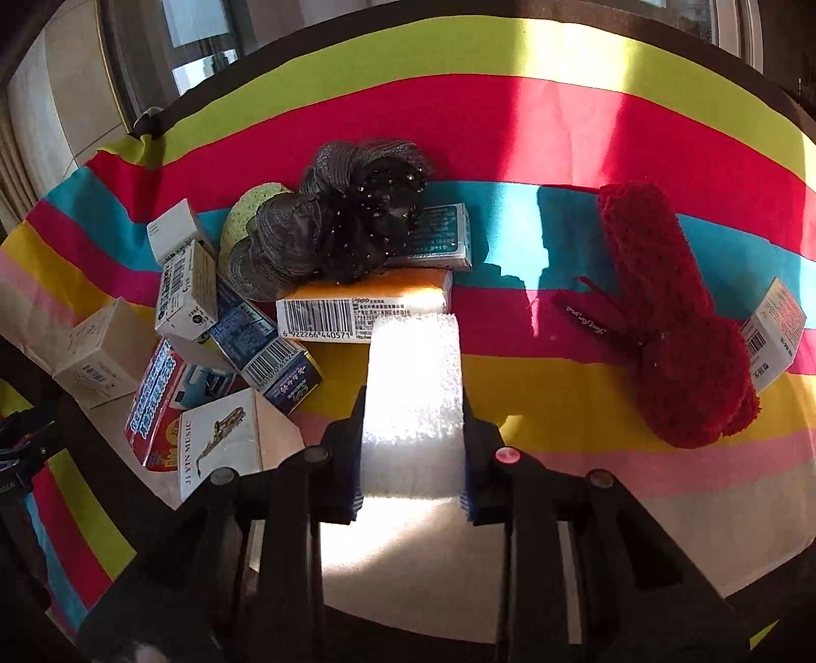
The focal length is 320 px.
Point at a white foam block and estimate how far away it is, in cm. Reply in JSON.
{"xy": [413, 398], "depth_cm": 9.6}
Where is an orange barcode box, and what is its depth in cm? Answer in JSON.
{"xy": [357, 306], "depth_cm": 12.5}
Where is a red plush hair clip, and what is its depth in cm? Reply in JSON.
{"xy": [673, 326], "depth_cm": 8.8}
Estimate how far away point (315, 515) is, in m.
0.063
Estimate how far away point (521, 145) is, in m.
0.148
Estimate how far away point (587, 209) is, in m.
0.149
